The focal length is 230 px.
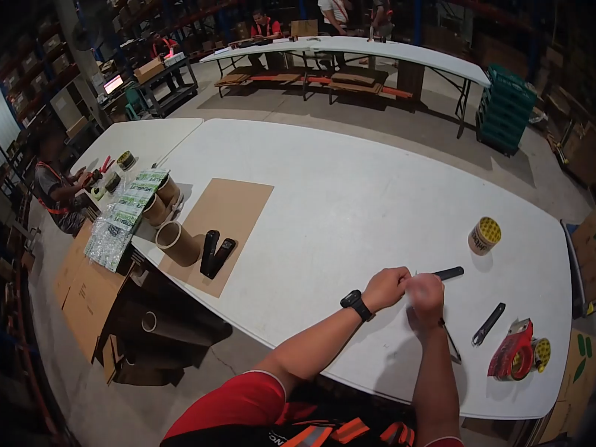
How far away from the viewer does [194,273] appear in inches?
22.74

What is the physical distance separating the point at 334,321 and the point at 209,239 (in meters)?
0.347

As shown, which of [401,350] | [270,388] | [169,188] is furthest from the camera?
[169,188]

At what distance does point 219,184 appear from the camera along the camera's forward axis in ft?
2.514

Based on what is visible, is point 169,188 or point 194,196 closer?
point 169,188

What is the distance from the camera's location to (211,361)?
1141 millimetres

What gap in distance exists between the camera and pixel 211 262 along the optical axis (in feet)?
1.782

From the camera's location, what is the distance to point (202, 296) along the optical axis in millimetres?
536

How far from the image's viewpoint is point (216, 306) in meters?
0.516

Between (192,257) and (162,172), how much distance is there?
1.100 ft

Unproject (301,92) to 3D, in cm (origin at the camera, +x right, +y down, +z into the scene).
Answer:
(5.3, -175.6, 270.5)

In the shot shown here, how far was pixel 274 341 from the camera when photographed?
44.3 centimetres

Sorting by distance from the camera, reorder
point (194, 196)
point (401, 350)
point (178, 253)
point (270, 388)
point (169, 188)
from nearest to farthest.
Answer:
point (270, 388), point (401, 350), point (178, 253), point (169, 188), point (194, 196)

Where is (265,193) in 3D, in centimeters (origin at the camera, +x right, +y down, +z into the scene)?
(-10.0, -9.3, 69.4)

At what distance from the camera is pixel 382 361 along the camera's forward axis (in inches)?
15.34

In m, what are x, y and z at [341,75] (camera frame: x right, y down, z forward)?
(0.489, -1.655, 2.140)

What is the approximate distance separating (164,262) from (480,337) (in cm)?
89.8

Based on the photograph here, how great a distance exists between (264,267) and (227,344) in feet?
2.961

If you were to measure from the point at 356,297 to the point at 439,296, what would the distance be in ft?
0.601

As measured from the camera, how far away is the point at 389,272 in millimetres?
436

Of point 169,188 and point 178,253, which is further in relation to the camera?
point 169,188

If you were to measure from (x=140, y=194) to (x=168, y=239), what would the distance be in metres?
0.250
